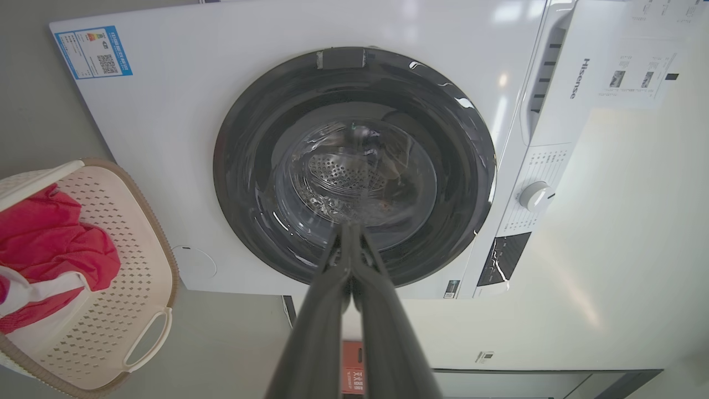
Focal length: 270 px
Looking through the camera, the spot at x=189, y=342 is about 0.729 meters away.
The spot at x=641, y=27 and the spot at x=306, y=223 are 0.629 meters apart.
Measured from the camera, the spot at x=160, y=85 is 0.418 meters away.
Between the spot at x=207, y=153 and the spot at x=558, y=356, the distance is 1.781 meters.
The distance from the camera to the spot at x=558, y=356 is 1.304 meters.
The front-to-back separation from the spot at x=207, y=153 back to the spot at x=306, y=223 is 0.091 meters.
